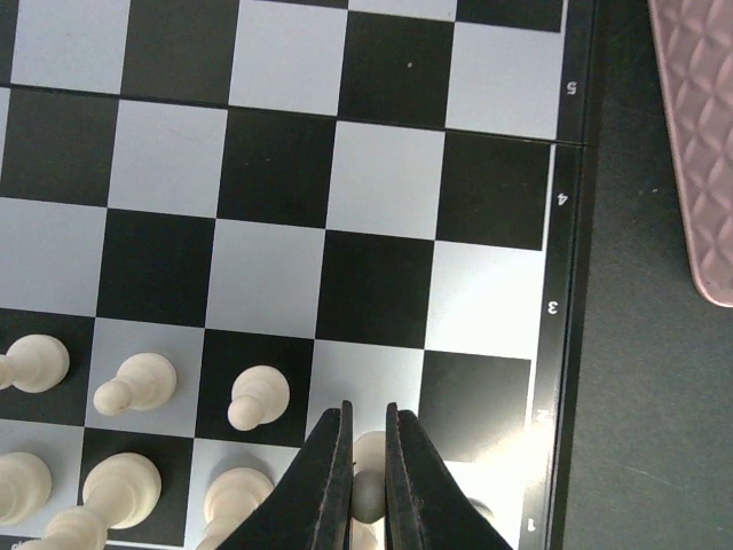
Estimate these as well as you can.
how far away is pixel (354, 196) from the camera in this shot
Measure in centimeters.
Along the camera's viewing axis, pixel (354, 196) is 12.9 centimeters out.
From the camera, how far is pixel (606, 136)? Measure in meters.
The depth of pixel (606, 136) is 0.146 meters.
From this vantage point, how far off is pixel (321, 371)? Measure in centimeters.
Looking through the camera, pixel (321, 371) is about 12.8 centimeters away.
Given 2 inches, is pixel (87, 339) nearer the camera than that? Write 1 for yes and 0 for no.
0
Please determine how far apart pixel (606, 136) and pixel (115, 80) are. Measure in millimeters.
Between pixel (606, 136) and pixel (115, 80), the distance is 152 millimeters.
